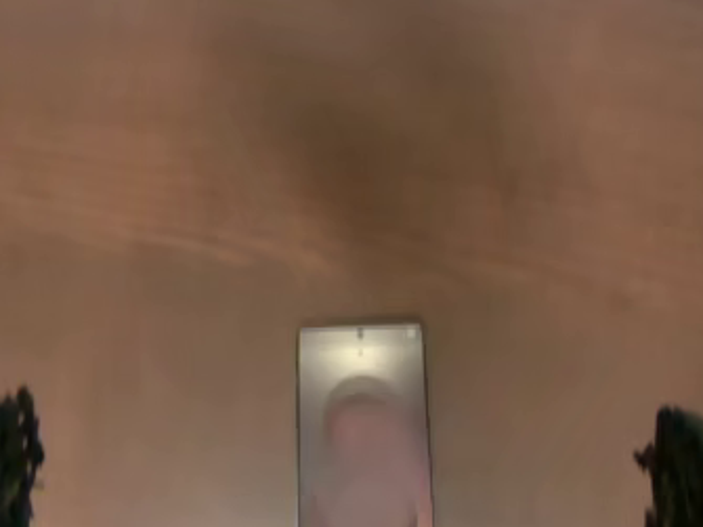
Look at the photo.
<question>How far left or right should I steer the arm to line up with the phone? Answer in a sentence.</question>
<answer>The left/right displacement of the phone relative to the tool tip is 4 millimetres to the right.</answer>
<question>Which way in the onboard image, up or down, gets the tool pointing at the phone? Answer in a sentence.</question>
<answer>For the fingers to point right at the phone, the wrist-cam view says move down.</answer>
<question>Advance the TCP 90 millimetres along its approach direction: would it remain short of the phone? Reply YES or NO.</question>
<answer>YES</answer>
